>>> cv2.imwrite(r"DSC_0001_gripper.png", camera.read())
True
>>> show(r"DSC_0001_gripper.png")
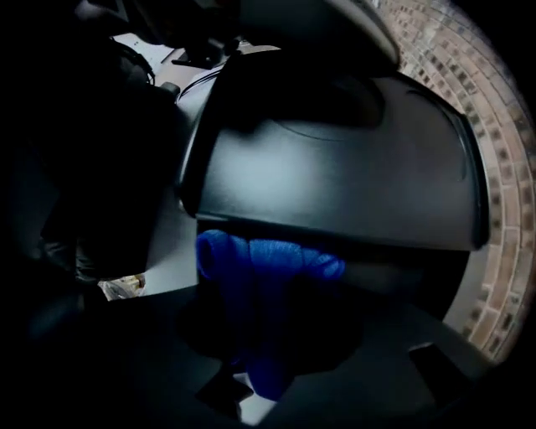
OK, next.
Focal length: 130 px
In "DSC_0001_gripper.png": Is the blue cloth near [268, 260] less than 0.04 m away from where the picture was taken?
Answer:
No.
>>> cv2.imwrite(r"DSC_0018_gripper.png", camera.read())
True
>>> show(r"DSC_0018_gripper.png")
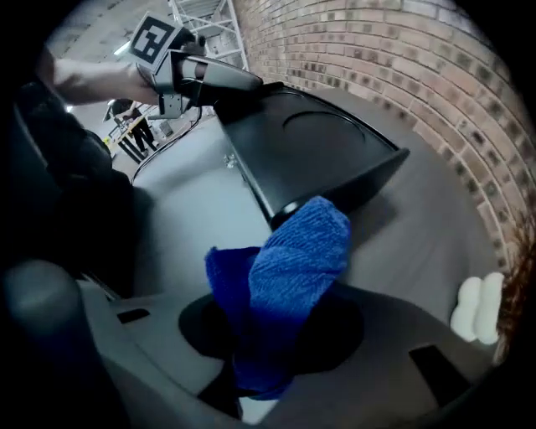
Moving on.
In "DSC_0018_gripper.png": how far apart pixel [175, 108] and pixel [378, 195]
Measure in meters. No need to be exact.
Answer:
Approx. 0.34 m.
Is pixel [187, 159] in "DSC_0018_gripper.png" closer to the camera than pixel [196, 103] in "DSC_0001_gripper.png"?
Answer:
No.
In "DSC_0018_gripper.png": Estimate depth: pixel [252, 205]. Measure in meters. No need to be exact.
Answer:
Approx. 0.18 m.
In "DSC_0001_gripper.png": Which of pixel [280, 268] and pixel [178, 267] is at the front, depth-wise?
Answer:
Pixel [280, 268].
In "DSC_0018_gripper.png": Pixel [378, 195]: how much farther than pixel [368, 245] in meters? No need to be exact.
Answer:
Approx. 0.03 m.
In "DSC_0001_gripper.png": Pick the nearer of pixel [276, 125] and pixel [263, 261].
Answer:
Pixel [276, 125].
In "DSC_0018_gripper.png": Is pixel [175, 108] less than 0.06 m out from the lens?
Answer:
No.
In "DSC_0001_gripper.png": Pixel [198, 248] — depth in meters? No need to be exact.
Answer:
Approx. 0.08 m.
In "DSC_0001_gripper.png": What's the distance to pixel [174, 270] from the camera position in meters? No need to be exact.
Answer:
Approx. 0.15 m.
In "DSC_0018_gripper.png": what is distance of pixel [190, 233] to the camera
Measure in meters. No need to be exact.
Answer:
Approx. 0.16 m.
